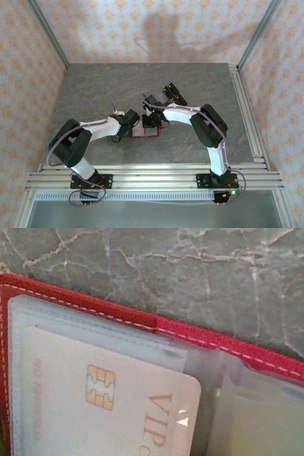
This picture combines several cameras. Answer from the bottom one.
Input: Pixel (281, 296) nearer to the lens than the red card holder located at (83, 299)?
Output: Yes.
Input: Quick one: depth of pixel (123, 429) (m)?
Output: Approx. 0.102 m.
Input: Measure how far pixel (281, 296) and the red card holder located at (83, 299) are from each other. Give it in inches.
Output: Approx. 2.2 in.
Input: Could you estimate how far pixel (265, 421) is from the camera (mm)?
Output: Approx. 81 mm.
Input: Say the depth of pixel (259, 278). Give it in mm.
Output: Approx. 76 mm.
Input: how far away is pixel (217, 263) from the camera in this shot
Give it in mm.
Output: Approx. 82 mm.
